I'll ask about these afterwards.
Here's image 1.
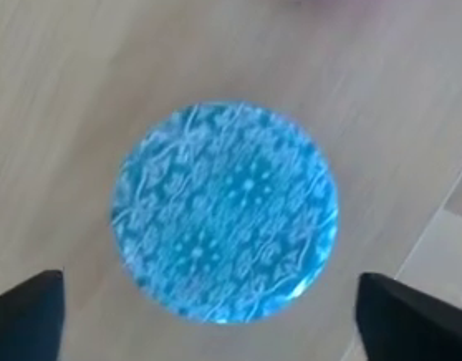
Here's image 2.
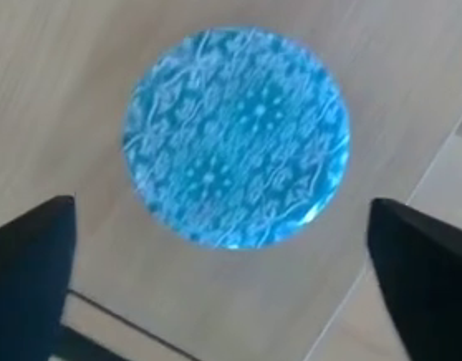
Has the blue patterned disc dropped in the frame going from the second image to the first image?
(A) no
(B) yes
(B) yes

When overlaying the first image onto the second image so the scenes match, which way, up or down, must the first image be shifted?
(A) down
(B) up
(B) up

